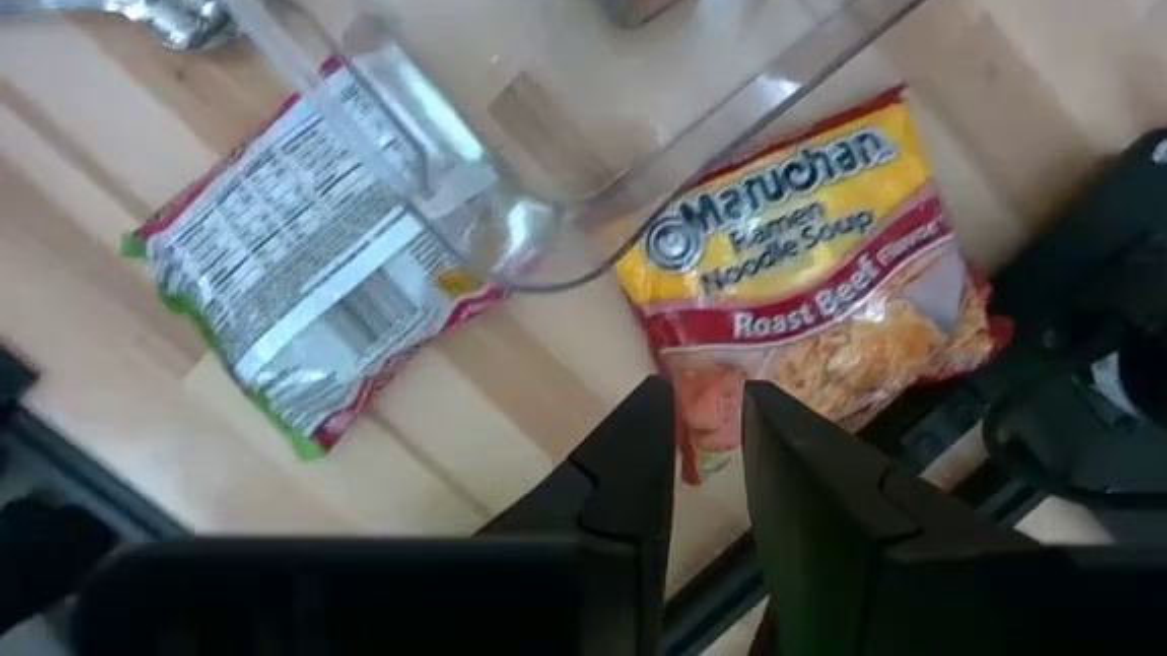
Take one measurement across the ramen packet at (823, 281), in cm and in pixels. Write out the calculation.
Actual size ≈ 12.1 cm
Edge pixels: (657, 357), (949, 225)
Apparent size = √((949 - 657)² + (357 - 225)²) = 320 px
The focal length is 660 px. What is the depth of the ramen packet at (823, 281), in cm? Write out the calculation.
Distance from the camera = focal length × actual size / apparent size = 660 × 12.1 / 320 = 25.0 cm
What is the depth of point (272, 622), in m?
0.036
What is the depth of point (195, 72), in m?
0.258
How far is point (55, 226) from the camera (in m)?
0.267
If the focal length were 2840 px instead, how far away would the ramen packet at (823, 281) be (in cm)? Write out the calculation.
Distance from the camera = focal length × actual size / apparent size = 2840 × 12.1 / 320 = 107.4 cm
